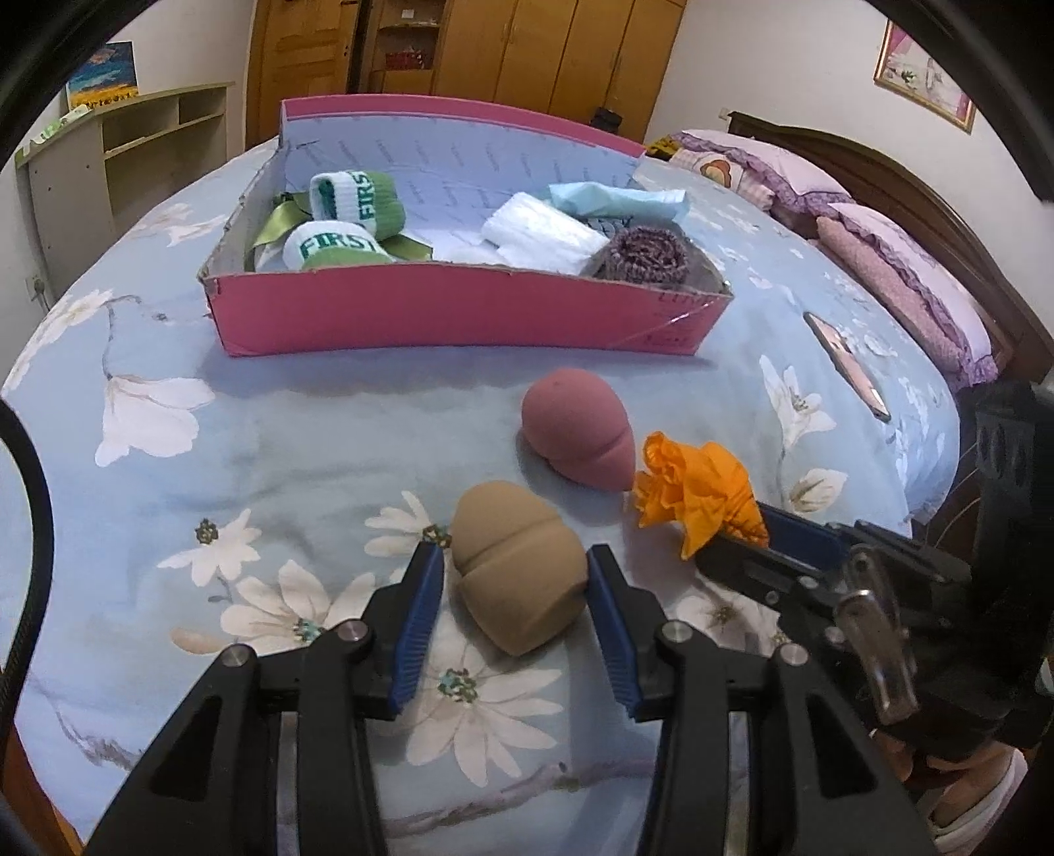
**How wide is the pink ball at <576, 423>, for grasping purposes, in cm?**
about 4.1cm

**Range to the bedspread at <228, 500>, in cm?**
about 12.0cm

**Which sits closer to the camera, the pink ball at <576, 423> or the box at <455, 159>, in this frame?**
the pink ball

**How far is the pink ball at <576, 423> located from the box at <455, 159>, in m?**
about 0.237m

